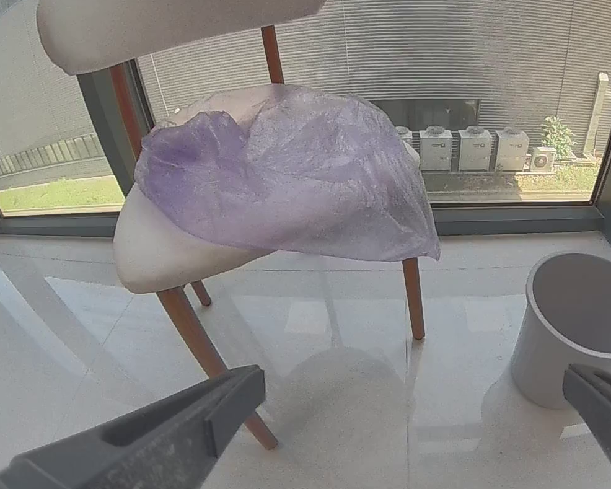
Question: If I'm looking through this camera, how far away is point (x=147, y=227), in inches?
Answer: 13.3in

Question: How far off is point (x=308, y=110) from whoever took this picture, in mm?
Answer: 455mm

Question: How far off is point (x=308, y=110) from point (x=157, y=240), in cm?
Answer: 27.5cm

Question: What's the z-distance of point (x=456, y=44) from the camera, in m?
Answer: 0.639m

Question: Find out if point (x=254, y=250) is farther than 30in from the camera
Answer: no

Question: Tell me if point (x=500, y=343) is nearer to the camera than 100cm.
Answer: yes

